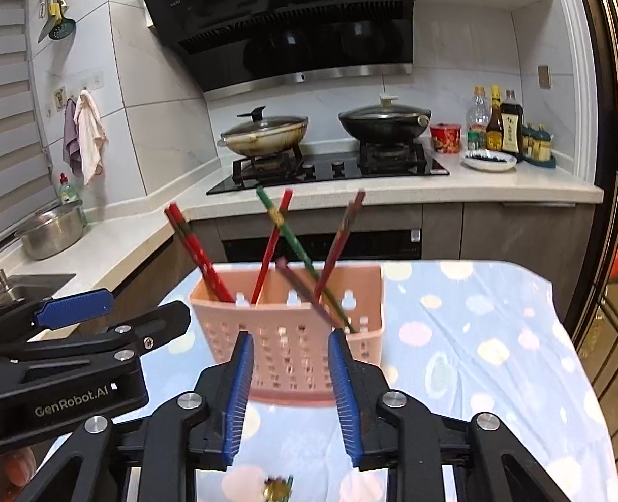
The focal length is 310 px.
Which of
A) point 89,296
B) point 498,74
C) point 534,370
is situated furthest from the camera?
point 498,74

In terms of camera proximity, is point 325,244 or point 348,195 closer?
point 348,195

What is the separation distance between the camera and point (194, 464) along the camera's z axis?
6.1cm

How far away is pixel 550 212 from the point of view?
733 millimetres

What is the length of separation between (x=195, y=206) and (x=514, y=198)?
92.0cm

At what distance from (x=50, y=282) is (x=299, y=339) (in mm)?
686

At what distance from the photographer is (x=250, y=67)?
3.656 feet

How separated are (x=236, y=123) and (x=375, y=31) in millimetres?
733

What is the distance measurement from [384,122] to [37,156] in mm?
1262

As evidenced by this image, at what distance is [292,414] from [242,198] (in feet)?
2.223

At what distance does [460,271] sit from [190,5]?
3.669 ft

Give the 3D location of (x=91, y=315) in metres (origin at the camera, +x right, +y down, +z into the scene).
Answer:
(-0.144, 0.042, 0.170)

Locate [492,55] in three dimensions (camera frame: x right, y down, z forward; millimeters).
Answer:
(810, -857, 1005)

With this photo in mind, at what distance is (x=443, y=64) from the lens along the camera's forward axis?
1078 millimetres

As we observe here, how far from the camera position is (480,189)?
0.744 meters

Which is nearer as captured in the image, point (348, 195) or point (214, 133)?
point (348, 195)

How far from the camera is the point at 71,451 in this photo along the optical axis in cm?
4.8

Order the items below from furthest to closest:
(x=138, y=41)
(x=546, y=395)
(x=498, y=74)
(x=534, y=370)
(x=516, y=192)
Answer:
1. (x=498, y=74)
2. (x=138, y=41)
3. (x=516, y=192)
4. (x=534, y=370)
5. (x=546, y=395)

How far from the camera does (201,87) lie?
1189 mm

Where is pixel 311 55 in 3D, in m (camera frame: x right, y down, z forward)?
(0.020, -0.767, 1.065)

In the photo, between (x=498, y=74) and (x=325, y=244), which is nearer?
(x=325, y=244)

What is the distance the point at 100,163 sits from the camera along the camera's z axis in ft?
2.811

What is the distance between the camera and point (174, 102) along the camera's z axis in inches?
40.92
